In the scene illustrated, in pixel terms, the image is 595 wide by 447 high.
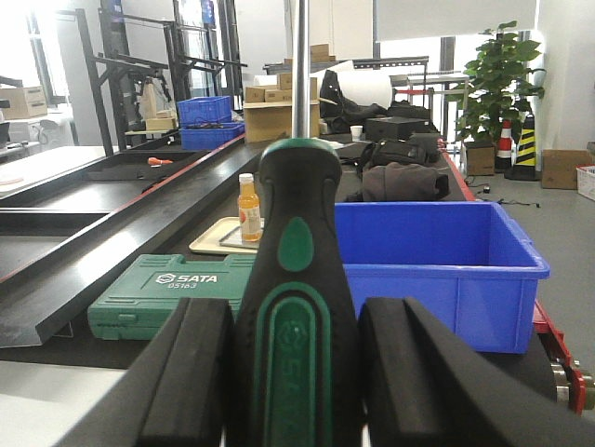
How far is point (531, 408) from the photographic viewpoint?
0.071m

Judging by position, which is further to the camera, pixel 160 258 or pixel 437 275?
pixel 160 258

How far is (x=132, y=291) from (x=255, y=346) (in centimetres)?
96.0

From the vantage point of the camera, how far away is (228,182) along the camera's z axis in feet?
5.913

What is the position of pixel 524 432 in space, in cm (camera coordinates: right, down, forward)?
(3.2, 3.1, 6.5)

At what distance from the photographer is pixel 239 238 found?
1.390 meters

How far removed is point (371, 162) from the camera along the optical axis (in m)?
1.973

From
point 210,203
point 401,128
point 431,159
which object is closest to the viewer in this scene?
point 210,203

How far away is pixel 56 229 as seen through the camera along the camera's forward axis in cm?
192.2

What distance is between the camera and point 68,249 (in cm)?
135.9

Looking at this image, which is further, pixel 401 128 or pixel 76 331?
pixel 401 128

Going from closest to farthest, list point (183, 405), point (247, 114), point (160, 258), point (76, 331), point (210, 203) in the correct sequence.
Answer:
point (183, 405), point (76, 331), point (160, 258), point (210, 203), point (247, 114)

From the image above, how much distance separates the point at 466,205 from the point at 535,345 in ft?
1.131

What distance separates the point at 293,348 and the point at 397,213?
40.69 inches

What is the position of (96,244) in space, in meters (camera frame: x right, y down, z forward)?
(-0.605, 0.108, 1.405)

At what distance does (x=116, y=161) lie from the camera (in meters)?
3.026

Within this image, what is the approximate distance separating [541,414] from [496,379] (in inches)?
0.42

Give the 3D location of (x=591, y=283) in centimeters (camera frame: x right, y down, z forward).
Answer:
(159.5, 40.3, 251.0)

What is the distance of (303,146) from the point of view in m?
0.118

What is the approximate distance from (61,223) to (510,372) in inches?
69.70

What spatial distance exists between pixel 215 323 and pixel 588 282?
292.9 cm

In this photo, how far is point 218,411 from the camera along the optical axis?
3.49 inches
